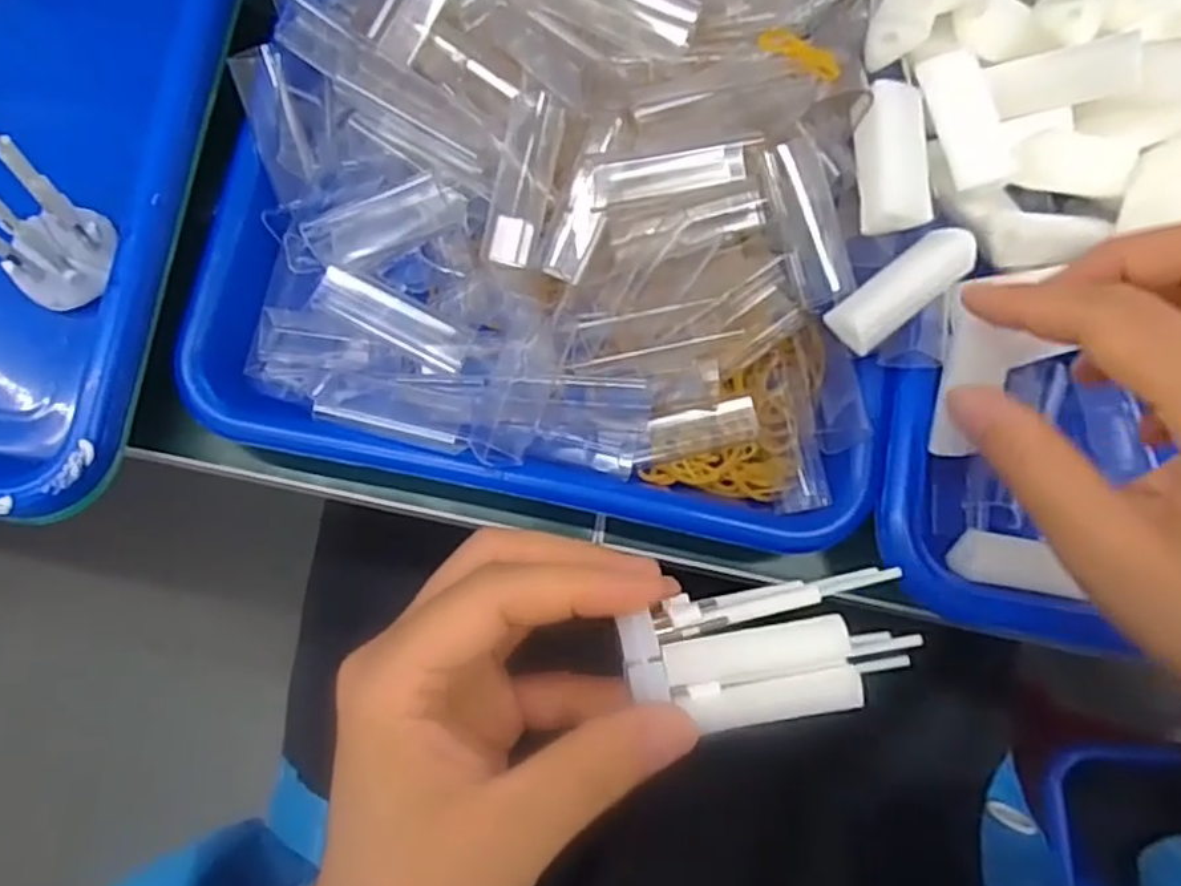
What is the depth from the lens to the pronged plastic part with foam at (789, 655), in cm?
20.8
